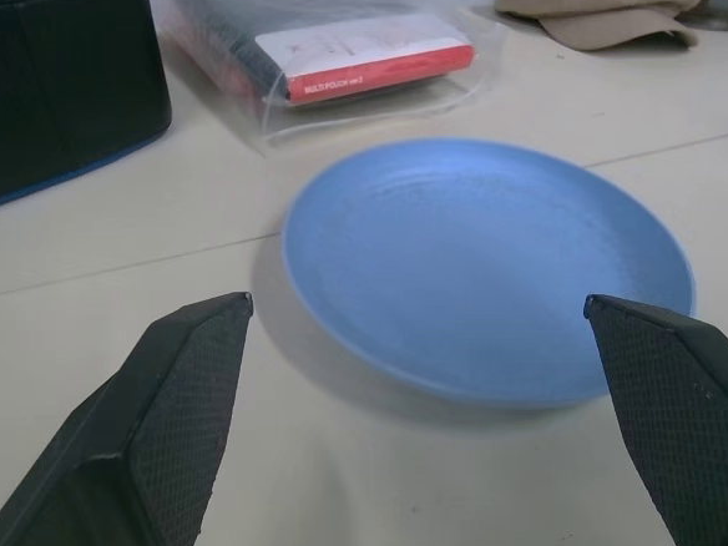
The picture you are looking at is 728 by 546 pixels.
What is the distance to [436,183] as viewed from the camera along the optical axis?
30.2cm

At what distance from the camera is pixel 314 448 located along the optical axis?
0.180 m

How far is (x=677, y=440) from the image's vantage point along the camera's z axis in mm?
71

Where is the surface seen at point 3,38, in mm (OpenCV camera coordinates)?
(-202, -132, 276)

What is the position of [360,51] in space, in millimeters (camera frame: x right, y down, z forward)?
(-2, -165, 365)

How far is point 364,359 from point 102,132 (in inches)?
10.60

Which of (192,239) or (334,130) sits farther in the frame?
(334,130)

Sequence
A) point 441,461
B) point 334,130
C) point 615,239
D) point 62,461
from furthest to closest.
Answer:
point 334,130
point 615,239
point 441,461
point 62,461

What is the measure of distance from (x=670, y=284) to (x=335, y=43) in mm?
282

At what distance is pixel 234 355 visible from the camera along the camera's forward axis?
9.4 centimetres

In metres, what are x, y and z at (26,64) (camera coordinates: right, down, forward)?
(-0.199, -0.124, 0.291)

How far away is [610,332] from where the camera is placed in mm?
93

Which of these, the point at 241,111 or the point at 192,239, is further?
the point at 241,111

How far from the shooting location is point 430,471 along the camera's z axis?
0.566 ft

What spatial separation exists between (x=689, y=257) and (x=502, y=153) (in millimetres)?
124

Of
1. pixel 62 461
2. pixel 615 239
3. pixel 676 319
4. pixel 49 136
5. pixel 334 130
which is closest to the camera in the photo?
pixel 62 461

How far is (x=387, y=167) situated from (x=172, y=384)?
256 millimetres

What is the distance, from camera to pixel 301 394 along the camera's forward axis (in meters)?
0.196

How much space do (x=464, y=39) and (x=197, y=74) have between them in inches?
9.90

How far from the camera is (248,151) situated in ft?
1.174

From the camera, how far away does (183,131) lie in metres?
0.383

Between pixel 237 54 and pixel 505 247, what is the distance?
0.858 ft
